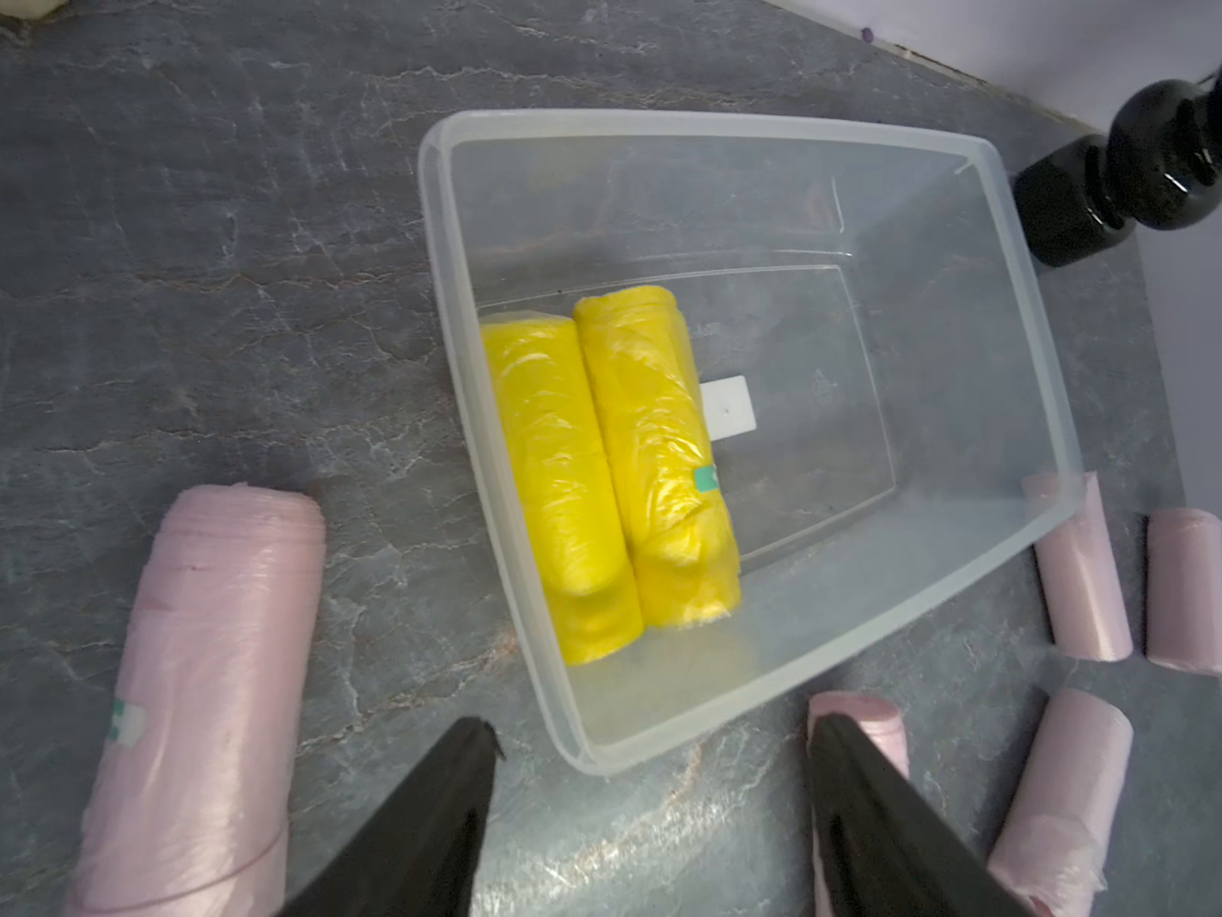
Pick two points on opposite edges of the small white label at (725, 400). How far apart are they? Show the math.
Physical size ≈ 3.1 cm
Edge pixels: (720, 379), (733, 435)
Size in the image = √((733 − 720)² + (435 − 379)²) = 57 px
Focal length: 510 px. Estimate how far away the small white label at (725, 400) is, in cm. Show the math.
Depth = focal length × physical size ÷ size in the image = 510 × 3.1 ÷ 57 = 27.7 cm
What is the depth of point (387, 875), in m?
0.060
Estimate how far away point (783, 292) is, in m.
0.324
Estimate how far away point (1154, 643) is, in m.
0.447
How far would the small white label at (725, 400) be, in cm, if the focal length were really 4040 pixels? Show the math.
Depth = focal length × physical size ÷ size in the image = 4040 × 3.1 ÷ 57 = 219.7 cm
